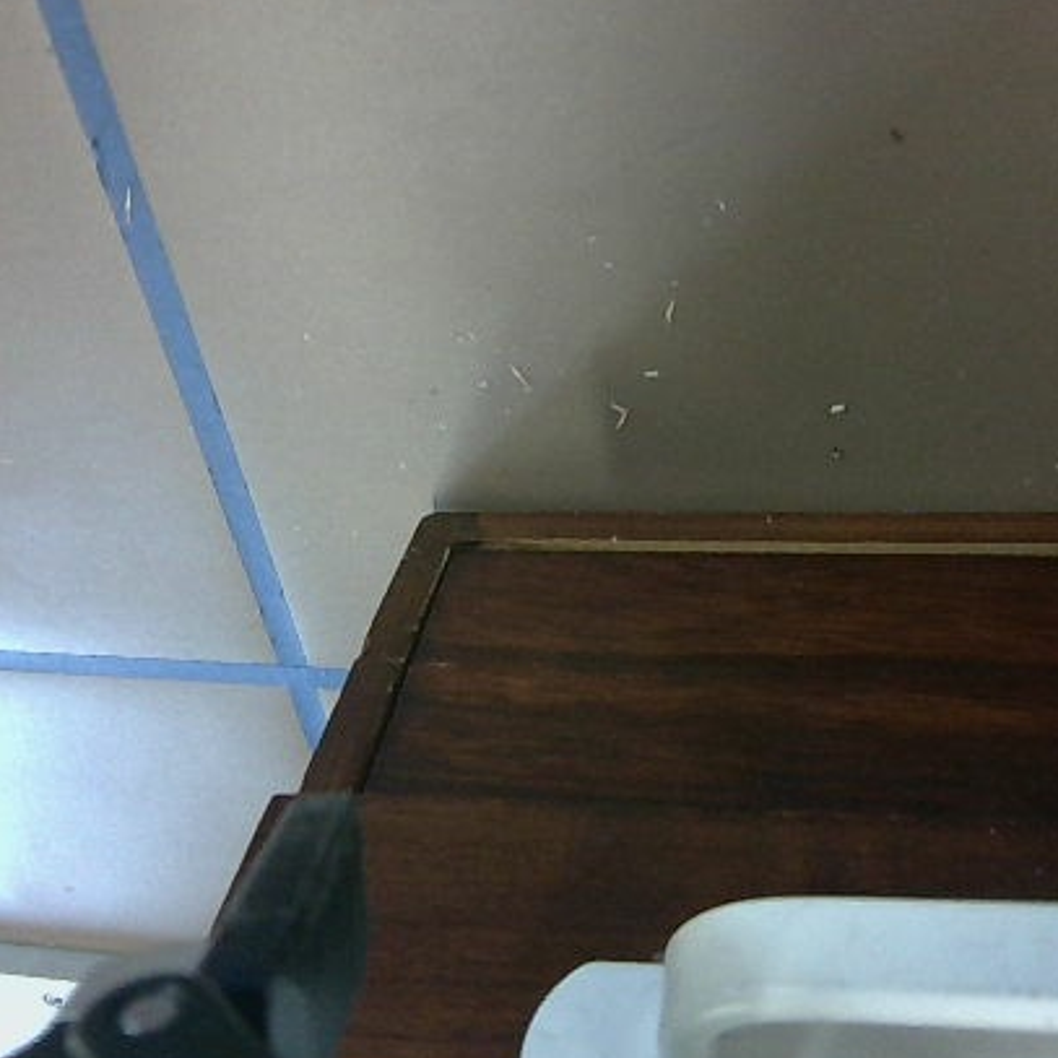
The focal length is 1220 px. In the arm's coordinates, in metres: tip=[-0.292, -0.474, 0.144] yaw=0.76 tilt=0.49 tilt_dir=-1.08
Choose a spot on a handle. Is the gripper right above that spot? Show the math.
Handle: pixel (734, 926)
Going straight down, the gripper lands at: (788, 271)
Offset right in the picture ≈ 0.001 m
Offset up in the picture ≈ -0.029 m
Picture right, in the arm's axes = (cos(yaw), sin(yaw)) = (cos(0.76), sin(0.76)) = (0.725, 0.689)
Picture up, in the arm's axes = (-sin(yaw), cos(yaw)) = (-0.689, 0.725)
Move = offset right * picture right + offset up * picture up = 0.001 * (0.725, 0.689) + (-0.029) * (-0.689, 0.725) = (0.021, -0.020) m
Goal = tip + move = (-0.292, -0.474) + (0.021, -0.020) = (-0.271, -0.494) m
Length of the move = sqrt(0.021^2 + (-0.020)^2) = 0.029 m
Lined up (within 0.02 m)? 0.029 >= 0.02, so no
